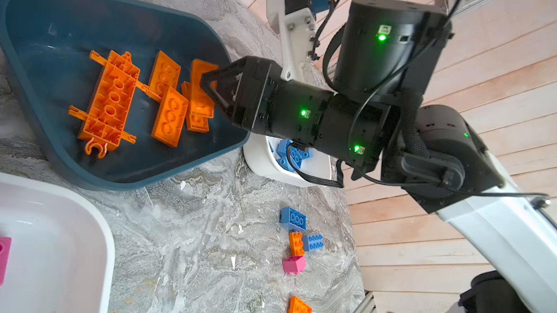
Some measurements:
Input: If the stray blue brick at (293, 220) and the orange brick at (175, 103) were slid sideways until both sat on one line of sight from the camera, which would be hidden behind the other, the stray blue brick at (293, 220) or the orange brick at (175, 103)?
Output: The stray blue brick
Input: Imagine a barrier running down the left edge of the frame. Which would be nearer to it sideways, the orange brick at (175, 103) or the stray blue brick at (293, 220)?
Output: The orange brick
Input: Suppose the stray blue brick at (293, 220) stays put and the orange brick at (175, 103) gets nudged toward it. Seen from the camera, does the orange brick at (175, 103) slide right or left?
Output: Right
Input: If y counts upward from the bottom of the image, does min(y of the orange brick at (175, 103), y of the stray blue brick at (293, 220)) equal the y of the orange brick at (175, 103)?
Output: No
